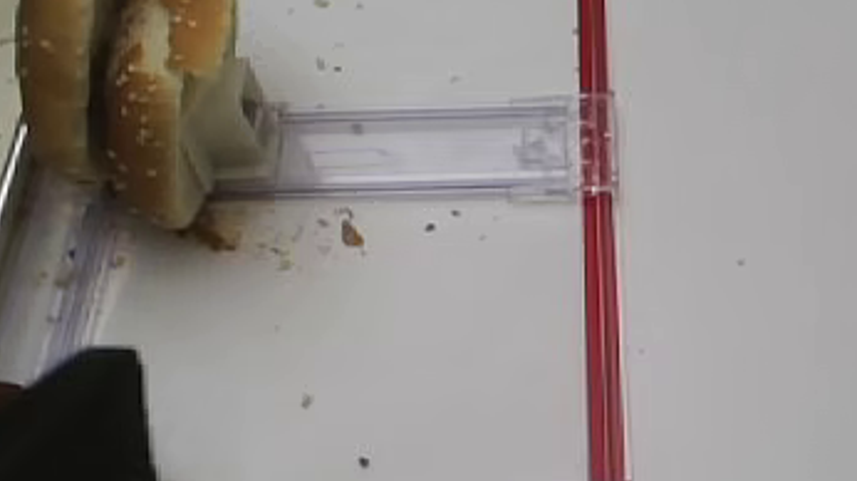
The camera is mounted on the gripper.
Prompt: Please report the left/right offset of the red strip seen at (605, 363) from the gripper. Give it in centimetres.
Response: Approximately 1.5 centimetres to the right.

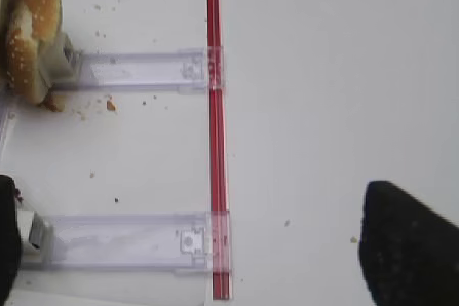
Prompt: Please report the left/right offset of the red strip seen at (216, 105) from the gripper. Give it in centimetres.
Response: Approximately 2.1 centimetres to the right.

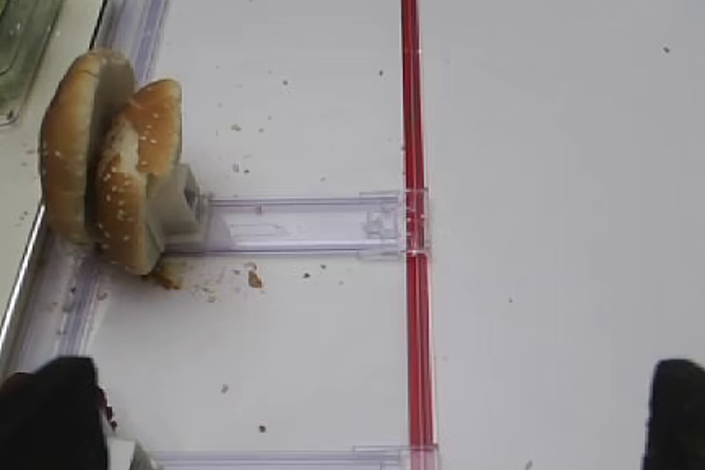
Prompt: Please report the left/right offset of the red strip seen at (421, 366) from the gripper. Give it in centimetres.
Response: Approximately 2.2 centimetres to the right.

